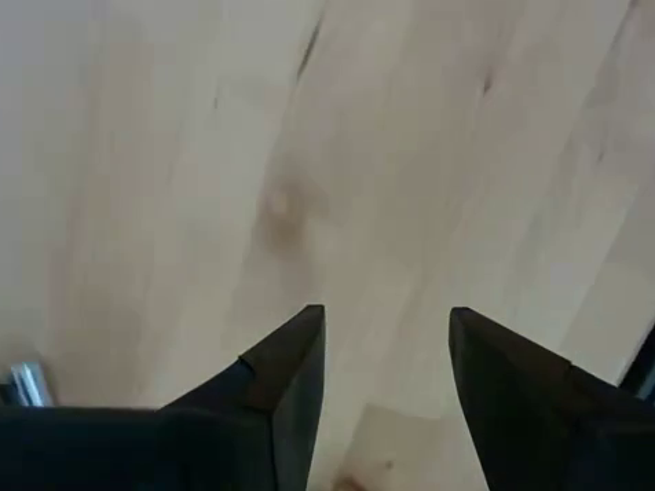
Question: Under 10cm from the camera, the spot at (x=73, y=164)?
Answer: No.

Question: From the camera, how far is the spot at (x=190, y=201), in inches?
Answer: 9.4in.

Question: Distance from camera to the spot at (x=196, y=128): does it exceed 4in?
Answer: Yes.

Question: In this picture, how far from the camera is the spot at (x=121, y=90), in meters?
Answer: 0.223m.

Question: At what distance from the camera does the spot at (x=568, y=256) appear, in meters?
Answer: 0.244m.

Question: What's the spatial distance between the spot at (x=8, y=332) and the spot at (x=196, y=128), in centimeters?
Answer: 16.5cm.

